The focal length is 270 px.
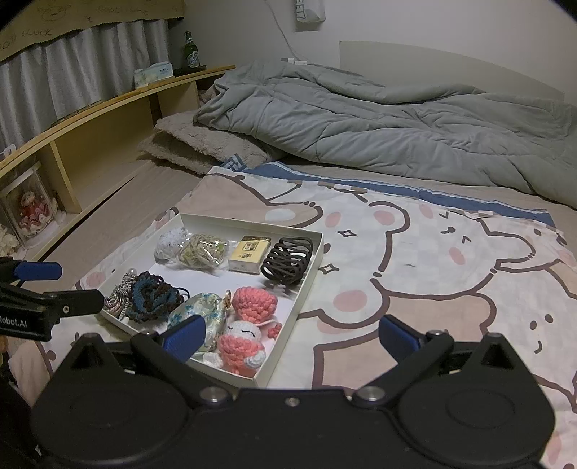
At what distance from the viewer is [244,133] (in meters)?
0.791

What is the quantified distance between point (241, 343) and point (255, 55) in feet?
4.517

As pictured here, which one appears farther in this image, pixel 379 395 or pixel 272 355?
pixel 272 355

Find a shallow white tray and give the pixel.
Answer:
[310, 267]

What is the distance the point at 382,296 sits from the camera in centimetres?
38.2

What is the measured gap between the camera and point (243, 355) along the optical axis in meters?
0.283

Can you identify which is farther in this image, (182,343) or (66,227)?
(66,227)

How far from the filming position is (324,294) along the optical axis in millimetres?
393

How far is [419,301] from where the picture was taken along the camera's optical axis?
1.206 feet

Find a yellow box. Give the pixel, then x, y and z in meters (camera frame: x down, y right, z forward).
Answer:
(249, 253), at (0.004, -0.075, 0.442)

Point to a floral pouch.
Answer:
(202, 312)

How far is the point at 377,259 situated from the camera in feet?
1.448

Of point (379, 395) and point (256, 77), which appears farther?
point (256, 77)

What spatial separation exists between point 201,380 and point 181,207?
59.8 centimetres

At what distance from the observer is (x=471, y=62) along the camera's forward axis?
0.754 metres

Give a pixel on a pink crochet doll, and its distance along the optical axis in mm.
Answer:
(249, 325), 304 mm

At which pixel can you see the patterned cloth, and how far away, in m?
(451,274), 0.402 m

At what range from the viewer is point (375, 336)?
329 mm

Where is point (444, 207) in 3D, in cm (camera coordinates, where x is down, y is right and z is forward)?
(-9.6, 33.1, 52.3)

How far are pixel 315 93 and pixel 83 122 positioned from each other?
0.784 m

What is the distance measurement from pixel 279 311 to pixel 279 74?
3.005 ft

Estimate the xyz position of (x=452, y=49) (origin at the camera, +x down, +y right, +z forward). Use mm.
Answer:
(-873, 686, 765)
